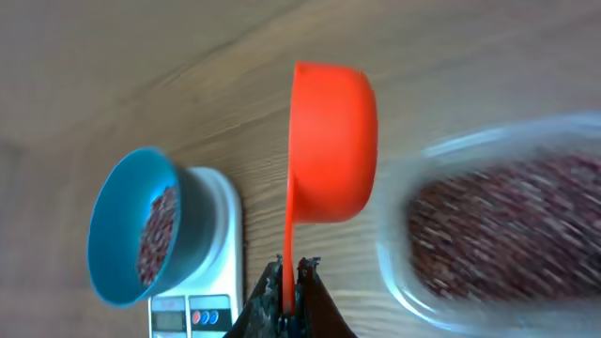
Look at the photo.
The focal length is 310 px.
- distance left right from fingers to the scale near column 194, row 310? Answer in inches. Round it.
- left: 5 in
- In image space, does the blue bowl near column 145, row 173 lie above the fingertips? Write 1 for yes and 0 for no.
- 1
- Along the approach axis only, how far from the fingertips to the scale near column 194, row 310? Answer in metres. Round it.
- approx. 0.18 m
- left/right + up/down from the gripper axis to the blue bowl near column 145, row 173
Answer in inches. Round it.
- left: 8 in, down: 4 in
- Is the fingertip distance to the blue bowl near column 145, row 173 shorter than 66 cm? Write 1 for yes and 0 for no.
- 1
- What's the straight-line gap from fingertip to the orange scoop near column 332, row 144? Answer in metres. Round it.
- approx. 0.04 m
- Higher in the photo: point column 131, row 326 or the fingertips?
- the fingertips
